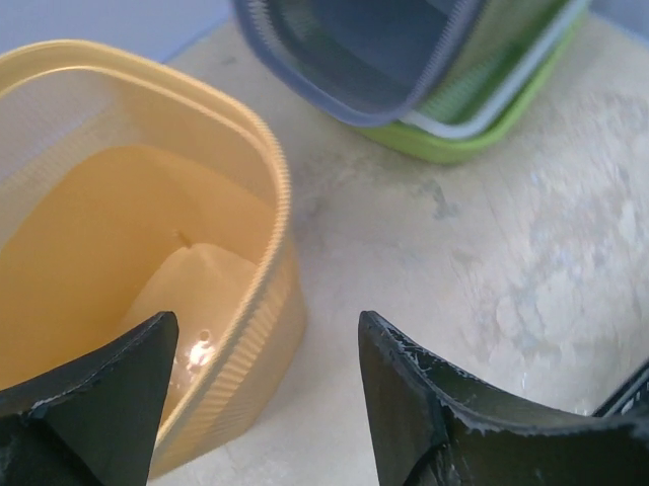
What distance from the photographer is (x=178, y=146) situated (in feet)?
1.070

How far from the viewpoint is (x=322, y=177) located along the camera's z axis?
0.558 meters

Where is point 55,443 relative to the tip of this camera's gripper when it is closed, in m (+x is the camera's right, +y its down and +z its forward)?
(-0.023, 0.006, -0.082)

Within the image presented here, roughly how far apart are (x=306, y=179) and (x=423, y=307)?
21.2 cm

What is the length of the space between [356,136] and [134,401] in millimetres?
517

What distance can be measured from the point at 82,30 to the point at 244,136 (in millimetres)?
470

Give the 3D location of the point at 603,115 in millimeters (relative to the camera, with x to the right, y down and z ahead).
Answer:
(343, -157, 564)

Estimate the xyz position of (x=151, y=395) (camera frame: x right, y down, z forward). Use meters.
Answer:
(-0.047, 0.041, 0.113)

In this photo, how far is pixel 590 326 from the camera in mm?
472

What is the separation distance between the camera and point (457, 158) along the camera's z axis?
0.513 meters

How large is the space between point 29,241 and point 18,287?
43mm

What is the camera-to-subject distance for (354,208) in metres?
0.540

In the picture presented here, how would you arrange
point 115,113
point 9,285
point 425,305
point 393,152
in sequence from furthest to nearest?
1. point 393,152
2. point 425,305
3. point 9,285
4. point 115,113

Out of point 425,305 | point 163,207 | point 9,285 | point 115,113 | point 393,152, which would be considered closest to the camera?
point 115,113

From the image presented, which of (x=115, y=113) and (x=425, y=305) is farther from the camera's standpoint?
(x=425, y=305)

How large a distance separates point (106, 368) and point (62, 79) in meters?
0.270

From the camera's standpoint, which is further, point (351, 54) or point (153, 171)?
point (351, 54)

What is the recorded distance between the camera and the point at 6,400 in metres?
0.070

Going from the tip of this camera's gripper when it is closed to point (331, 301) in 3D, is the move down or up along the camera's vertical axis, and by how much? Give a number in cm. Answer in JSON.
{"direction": "down", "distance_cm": 4.1}

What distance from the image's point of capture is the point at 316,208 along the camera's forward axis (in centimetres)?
54.3

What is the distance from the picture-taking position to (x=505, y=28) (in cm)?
43.8

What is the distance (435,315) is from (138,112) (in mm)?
357

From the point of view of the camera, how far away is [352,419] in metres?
0.451

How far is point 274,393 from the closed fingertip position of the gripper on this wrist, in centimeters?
34.7

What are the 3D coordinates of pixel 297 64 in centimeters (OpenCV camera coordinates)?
(-3.0, -19.1, 46.7)

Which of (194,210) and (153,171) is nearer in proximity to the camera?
(153,171)

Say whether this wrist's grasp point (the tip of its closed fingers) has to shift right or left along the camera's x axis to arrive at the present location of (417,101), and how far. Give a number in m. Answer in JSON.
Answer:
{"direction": "right", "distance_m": 0.095}
